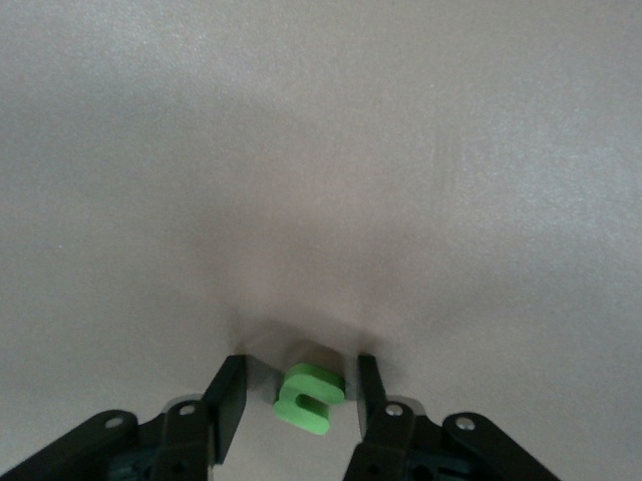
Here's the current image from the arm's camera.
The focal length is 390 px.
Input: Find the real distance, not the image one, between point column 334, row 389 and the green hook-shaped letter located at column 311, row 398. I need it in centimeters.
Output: About 1.4 centimeters apart.
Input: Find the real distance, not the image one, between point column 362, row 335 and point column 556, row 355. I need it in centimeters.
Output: About 7.4 centimeters apart.
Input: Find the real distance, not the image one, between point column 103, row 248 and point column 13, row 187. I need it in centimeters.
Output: About 3.9 centimeters apart.
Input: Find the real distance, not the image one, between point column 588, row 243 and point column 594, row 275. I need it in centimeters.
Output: About 1.2 centimeters apart.
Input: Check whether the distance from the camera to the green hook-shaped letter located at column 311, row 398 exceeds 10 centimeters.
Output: yes
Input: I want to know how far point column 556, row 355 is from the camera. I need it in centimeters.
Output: It's 14.7 centimeters away.
